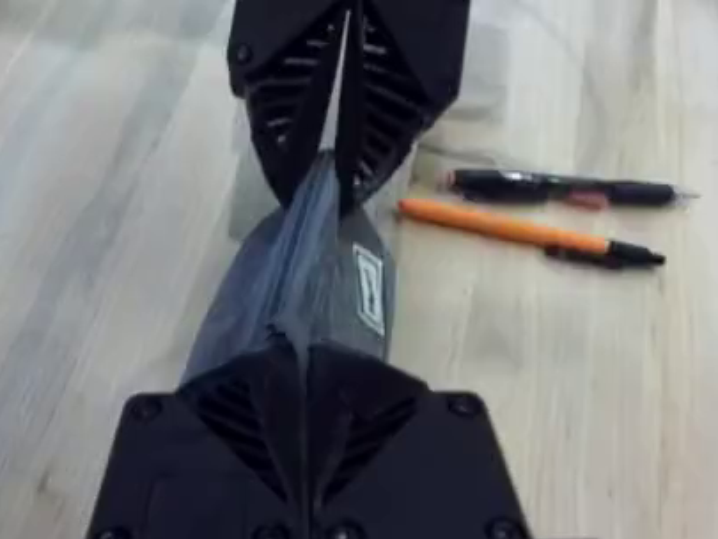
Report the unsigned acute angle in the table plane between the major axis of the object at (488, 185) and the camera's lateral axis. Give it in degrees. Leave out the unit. 4
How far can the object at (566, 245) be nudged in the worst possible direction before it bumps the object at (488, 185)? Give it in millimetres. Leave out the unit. 11
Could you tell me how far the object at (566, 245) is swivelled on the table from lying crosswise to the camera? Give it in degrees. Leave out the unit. 9
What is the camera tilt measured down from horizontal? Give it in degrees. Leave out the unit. 60
